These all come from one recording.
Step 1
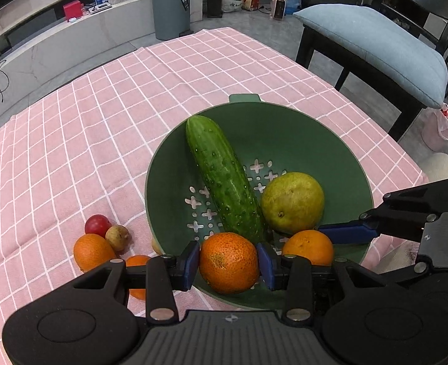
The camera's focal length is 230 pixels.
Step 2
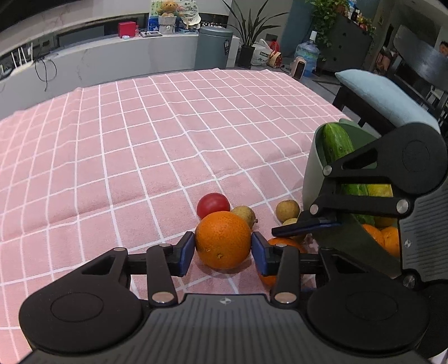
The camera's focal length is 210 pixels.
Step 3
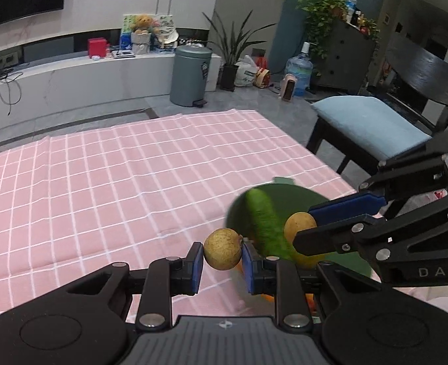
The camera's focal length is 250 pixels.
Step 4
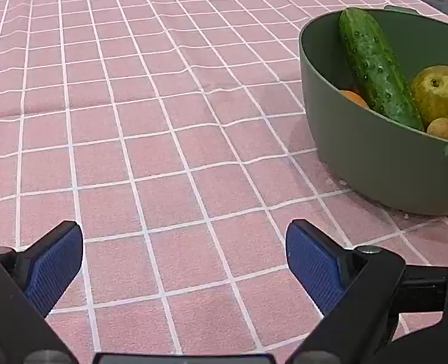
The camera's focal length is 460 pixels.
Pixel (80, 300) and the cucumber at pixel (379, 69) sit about 26 centimetres from each other.
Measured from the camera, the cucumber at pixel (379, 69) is 32 centimetres away.
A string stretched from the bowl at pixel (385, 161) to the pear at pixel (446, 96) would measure 10 centimetres.
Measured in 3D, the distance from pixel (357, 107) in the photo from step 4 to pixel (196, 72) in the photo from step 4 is 22 centimetres.
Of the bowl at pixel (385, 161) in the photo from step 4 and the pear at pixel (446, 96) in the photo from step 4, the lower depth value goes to the bowl.
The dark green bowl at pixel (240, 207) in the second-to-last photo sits 31 centimetres from the camera.
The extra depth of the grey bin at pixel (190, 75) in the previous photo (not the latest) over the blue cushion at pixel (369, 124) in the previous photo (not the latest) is 90 centimetres.
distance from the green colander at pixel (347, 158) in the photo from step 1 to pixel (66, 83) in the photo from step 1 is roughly 155 centimetres
